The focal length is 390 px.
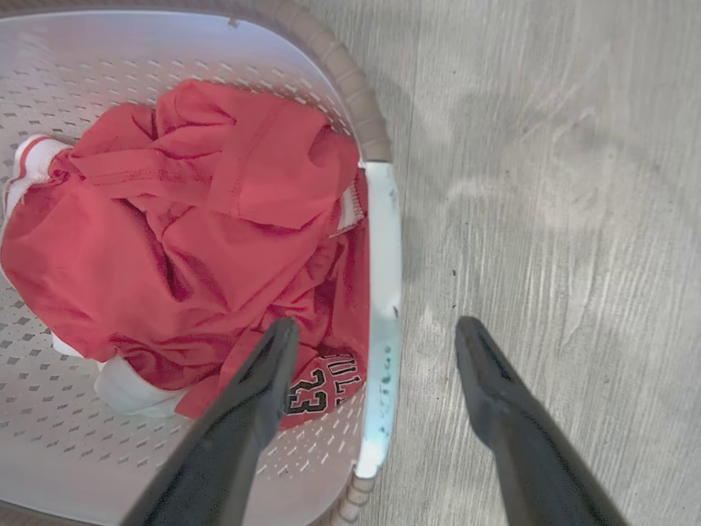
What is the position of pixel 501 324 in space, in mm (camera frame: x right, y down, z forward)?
(115, 47, 292)

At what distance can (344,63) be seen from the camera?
16.1 cm

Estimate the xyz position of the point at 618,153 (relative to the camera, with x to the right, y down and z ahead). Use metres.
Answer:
(0.187, -0.077, 0.262)

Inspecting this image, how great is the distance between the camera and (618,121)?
0.259 metres

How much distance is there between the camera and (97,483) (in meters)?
0.239

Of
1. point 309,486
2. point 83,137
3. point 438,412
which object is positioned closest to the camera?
point 309,486

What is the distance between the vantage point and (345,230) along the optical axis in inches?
9.97

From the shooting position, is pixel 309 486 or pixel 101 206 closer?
pixel 309 486

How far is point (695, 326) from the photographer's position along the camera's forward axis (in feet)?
0.866

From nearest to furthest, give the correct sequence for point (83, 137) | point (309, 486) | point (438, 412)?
1. point (309, 486)
2. point (83, 137)
3. point (438, 412)

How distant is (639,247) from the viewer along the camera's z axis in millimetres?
266

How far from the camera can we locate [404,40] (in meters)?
0.280

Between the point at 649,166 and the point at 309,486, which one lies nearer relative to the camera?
the point at 309,486

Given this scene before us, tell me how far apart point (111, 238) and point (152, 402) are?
4.53 inches

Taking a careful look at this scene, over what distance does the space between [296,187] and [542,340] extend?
0.213m

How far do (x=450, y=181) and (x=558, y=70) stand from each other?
10.5cm

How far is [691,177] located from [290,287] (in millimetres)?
286

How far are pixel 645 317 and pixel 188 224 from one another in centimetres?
31.9

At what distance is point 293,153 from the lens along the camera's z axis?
212 mm

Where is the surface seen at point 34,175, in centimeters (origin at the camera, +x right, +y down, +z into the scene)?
(-21.4, -5.9, 27.0)

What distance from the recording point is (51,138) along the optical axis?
0.870 ft

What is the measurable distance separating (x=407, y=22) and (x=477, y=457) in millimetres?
332

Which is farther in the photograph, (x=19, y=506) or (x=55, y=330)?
(x=55, y=330)
